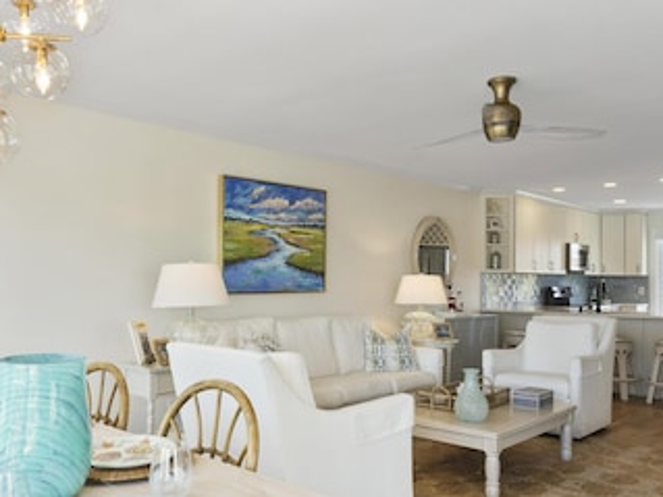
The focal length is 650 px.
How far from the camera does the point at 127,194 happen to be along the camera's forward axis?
4.32 metres

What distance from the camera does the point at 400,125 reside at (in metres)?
4.75

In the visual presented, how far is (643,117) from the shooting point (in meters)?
4.51

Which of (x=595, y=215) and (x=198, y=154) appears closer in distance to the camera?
(x=198, y=154)

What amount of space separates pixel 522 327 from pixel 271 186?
378 centimetres

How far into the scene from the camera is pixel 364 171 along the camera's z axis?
6.29 metres

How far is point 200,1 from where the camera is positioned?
263cm

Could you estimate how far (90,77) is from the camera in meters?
3.58

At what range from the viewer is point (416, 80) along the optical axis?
3.71m

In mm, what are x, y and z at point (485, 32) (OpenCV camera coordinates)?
(676, -962, 3003)

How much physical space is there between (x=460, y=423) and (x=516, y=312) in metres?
4.04

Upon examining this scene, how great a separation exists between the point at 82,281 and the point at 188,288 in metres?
0.68

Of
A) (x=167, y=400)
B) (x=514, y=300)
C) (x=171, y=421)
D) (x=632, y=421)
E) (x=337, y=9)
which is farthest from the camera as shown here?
(x=514, y=300)

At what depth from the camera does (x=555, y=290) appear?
9.39 metres

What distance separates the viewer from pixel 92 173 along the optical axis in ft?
13.5

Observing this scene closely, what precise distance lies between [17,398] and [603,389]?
492 cm

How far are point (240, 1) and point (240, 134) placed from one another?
90.6 inches

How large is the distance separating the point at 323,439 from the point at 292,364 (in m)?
0.39

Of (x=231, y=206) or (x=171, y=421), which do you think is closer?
(x=171, y=421)

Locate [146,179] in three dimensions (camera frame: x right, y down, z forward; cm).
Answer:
(-130, -48, 444)

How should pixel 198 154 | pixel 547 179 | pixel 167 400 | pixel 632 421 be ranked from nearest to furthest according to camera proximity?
pixel 167 400 → pixel 198 154 → pixel 632 421 → pixel 547 179

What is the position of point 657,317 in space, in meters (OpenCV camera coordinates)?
(3.29, 0.71, 6.83)

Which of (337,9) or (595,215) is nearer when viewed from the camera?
(337,9)
